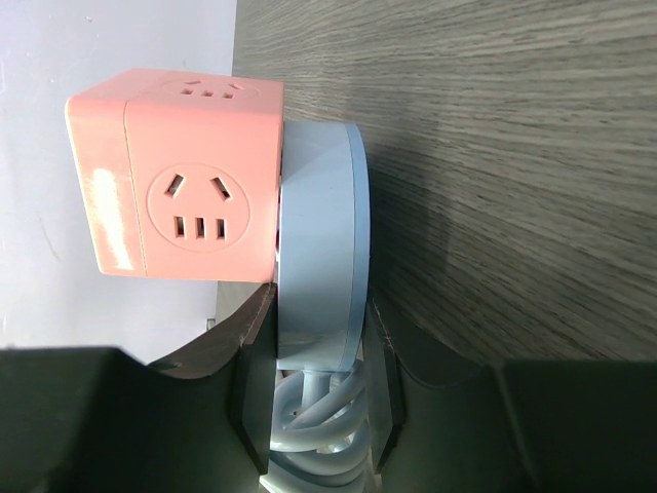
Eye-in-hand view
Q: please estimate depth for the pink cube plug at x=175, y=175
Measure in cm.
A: 11.4
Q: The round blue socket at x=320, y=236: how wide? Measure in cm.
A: 2.7
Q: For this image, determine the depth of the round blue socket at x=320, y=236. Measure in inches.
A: 4.7
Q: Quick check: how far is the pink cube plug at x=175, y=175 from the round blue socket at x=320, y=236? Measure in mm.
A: 45
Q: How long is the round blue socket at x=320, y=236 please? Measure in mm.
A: 86
